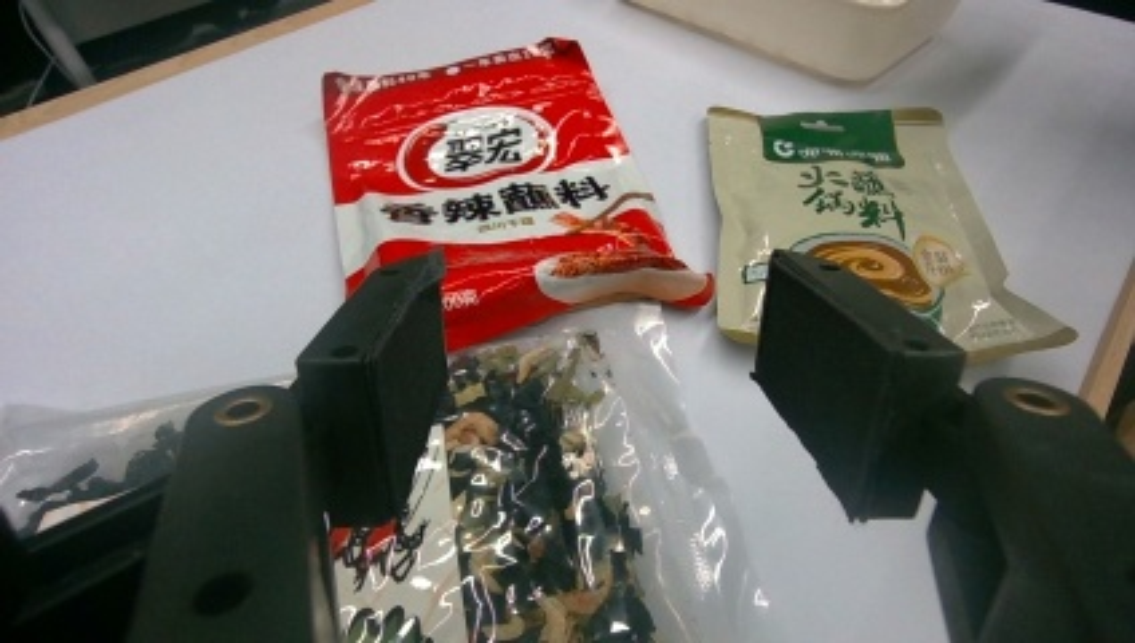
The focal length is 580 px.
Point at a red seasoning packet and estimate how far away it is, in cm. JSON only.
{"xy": [501, 188], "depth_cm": 29.1}
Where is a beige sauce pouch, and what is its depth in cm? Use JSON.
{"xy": [857, 223], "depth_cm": 26.3}
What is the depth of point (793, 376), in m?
0.097
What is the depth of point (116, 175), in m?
0.311
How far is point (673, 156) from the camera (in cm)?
31.9
